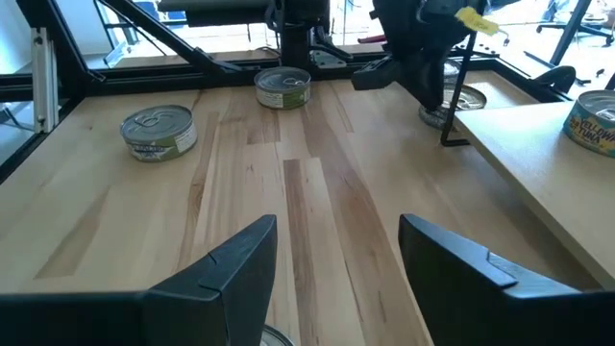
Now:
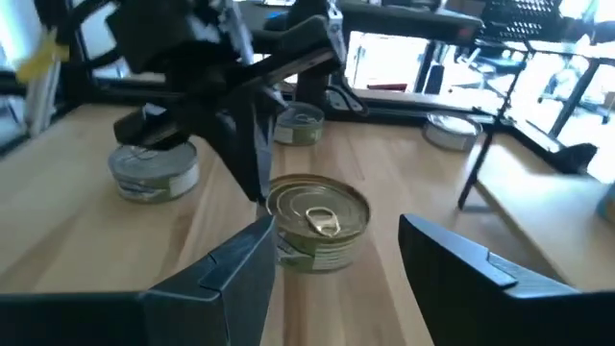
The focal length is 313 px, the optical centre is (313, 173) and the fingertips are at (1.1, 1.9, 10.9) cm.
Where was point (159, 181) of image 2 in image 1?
[167, 140]
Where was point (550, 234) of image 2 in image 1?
[524, 161]
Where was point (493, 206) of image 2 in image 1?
[471, 140]
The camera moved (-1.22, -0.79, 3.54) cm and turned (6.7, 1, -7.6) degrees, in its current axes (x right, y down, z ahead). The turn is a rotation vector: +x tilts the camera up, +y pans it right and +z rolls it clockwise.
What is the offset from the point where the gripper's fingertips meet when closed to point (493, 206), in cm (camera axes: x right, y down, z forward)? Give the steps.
Same point in image 1: (471, 140)
Lens distortion: small
With the camera's turn undone = (471, 140) rotated by (-6.7, -1, 7.6) degrees = (464, 197)
Parallax in x = 464 - 493 = -29 px
Pixels from centre = 464 - 313 = 151 px
Depth = (focal length * move right - pixels from centre * move ahead) / parallax = (313 * (-1.22) - 151 * 3.54) / (-29) = (-381.86 - 534.54) / (-29) = -916.4 / (-29) = 31.6 cm
Right of the camera = (x - centre x) * depth / focal length = (493 - 313) * 31.6 / 313 = 18.2 cm
Down from the camera = (y - centre y) * depth / focal length = (206 - 173) * 31.6 / 313 = 3.3 cm
Offset = (right, down, depth) - fingertips = (18.2, 3.3, 31.6) - (1.1, 1.9, 10.9) = (17.1, 1.4, 20.7) cm
If I closed now, would that point be between the fingertips? no
